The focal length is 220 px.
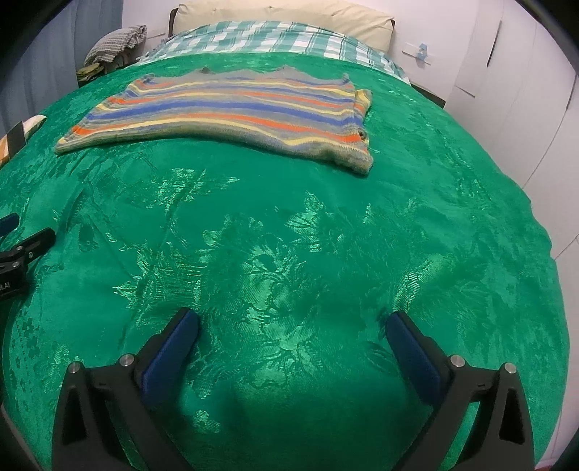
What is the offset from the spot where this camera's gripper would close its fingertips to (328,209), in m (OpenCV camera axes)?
(0.020, -0.059, 0.000)

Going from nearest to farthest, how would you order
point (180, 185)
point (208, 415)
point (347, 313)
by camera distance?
point (208, 415) → point (347, 313) → point (180, 185)

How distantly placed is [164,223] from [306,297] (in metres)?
0.084

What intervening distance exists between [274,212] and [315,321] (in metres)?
0.062

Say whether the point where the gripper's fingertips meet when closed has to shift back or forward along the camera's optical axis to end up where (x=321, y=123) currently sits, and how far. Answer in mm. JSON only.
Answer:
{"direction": "forward", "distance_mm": 52}

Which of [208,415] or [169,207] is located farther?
[169,207]

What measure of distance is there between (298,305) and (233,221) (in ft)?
0.179

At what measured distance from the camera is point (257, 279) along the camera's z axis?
99 mm

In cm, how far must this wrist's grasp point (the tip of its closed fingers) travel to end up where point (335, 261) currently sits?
4.2

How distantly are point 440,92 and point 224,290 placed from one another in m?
2.119

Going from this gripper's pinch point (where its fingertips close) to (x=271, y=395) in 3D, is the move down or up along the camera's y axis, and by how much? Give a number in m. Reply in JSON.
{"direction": "down", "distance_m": 0.020}

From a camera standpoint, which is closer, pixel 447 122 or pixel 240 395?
pixel 240 395

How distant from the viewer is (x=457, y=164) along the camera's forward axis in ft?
0.650

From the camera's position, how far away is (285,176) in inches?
5.51

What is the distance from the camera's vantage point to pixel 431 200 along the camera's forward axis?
15.2 cm

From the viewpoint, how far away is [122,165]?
12.8cm

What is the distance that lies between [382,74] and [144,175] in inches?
35.51

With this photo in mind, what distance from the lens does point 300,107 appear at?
198mm

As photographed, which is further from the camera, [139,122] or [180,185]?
[139,122]

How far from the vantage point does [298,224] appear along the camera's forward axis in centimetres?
11.9

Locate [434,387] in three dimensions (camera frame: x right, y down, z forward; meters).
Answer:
(0.049, 0.047, 0.054)

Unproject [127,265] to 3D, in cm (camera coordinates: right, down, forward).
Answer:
(-8.2, 0.9, 8.9)

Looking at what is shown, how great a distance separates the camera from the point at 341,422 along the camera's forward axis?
0.224 feet

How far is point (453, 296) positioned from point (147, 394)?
0.156 metres

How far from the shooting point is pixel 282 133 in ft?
0.528

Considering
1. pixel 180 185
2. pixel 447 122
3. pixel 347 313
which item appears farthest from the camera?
pixel 447 122

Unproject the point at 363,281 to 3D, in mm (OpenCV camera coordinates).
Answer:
(35, 16, 105)
